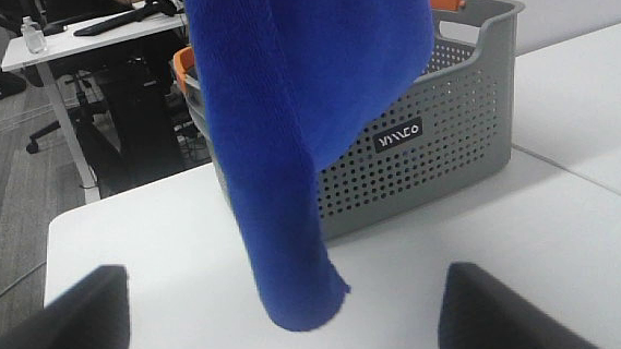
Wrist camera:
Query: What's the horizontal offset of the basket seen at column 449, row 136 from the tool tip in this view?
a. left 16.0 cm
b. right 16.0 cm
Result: b
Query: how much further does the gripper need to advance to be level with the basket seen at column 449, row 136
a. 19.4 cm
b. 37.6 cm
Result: b
